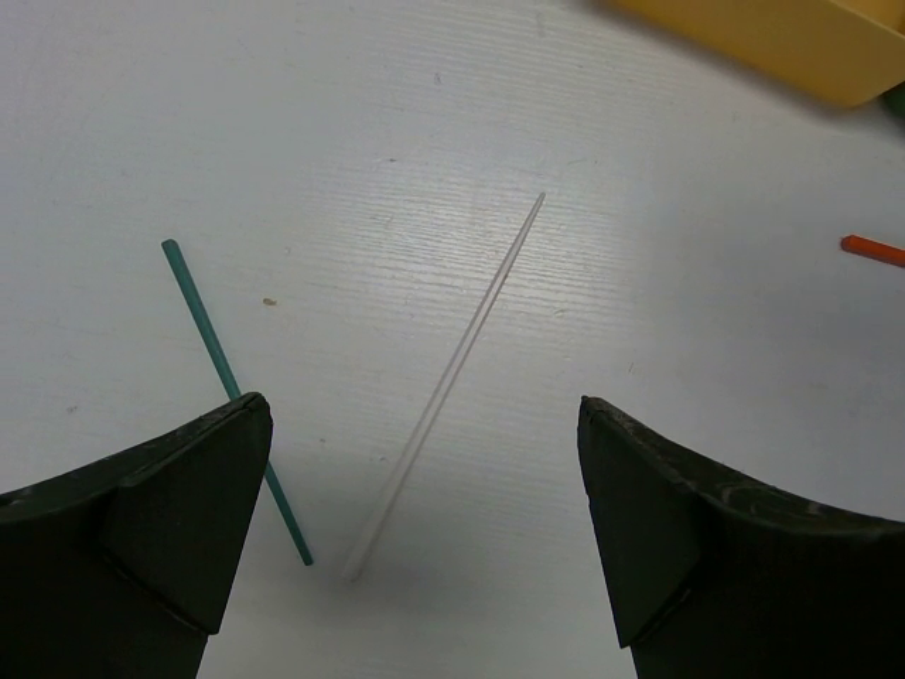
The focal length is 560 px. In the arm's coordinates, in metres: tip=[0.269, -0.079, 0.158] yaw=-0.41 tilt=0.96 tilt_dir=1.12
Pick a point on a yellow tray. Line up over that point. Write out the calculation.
Yellow tray: at (837, 50)
Where the gripper would land: (417, 395)
Gap right in the picture: about 0.205 m
Gap up in the picture: about 0.170 m
Picture right, in the arm's axes = (cos(yaw), sin(yaw)) = (cos(-0.41), sin(-0.41)) = (0.917, -0.399)
Picture up, in the arm's axes = (-sin(yaw), cos(yaw)) = (0.399, 0.917)
Move = gap right * picture right + gap up * picture up = 0.205 * (0.917, -0.399) + 0.170 * (0.399, 0.917) = (0.256, 0.074) m
Goal = tip + move = (0.269, -0.079) + (0.256, 0.074) = (0.525, -0.005) m
Length of the move = sqrt(0.256^2 + 0.074^2) = 0.266 m
Lined up to begin with (within 0.02 m)? 0.266 >= 0.02, so no
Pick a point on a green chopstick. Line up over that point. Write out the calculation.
Green chopstick: at (171, 248)
Where the gripper would land: (417, 395)
Gap right in the picture: about -0.133 m
Gap up in the picture: about 0.078 m
Picture right, in the arm's axes = (cos(yaw), sin(yaw)) = (cos(-0.41), sin(-0.41)) = (0.917, -0.399)
Picture up, in the arm's axes = (-sin(yaw), cos(yaw)) = (0.399, 0.917)
Move = gap right * picture right + gap up * picture up = -0.133 * (0.917, -0.399) + 0.078 * (0.399, 0.917) = (-0.091, 0.125) m
Goal = tip + move = (0.269, -0.079) + (-0.091, 0.125) = (0.178, 0.046) m
Length of the move = sqrt((-0.091)^2 + 0.125^2) = 0.155 m
Lined up to begin with (within 0.02 m)? 0.155 >= 0.02, so no
